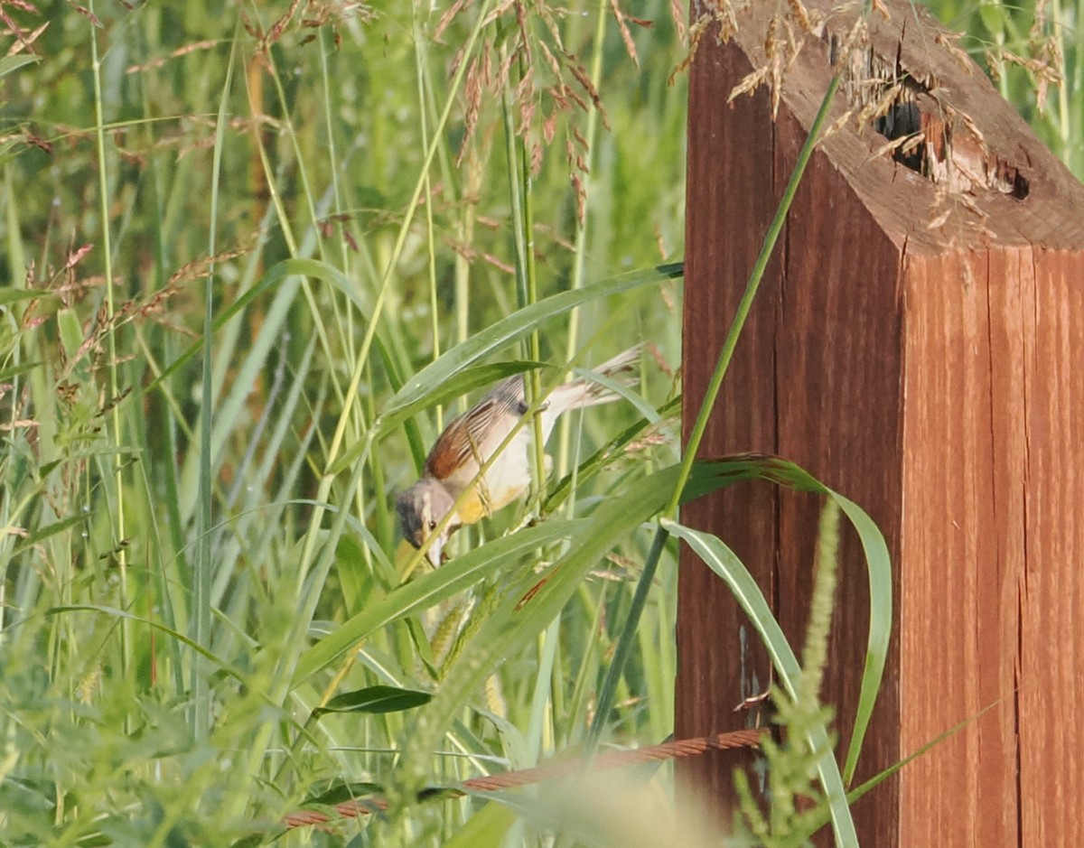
Input: In this picture, how far from the camera is the rusty wire at (549, 773)? In metres, please.
Output: 1.004
Input: Distance of the broad green leaf at (873, 573) from the lens? In metres, please.
Output: 0.995
Input: Tell me how far into the scene the spot at pixel (999, 270) sits, measured from the camera. In metres, please.
Output: 1.028
Input: At what distance from the camera does the spot at pixel (914, 656) appear? In metres, please.
Output: 1.021
Input: Depth reading at the spot at pixel (805, 508)? In metres, please.
Output: 1.050
Input: From the viewpoint of this shot, is the spot at pixel (753, 675) under 2 meters away?
Output: yes
Input: Between the broad green leaf at (873, 573) and the rusty wire at (549, 773), what's the distance? In metres, please.
Output: 0.169
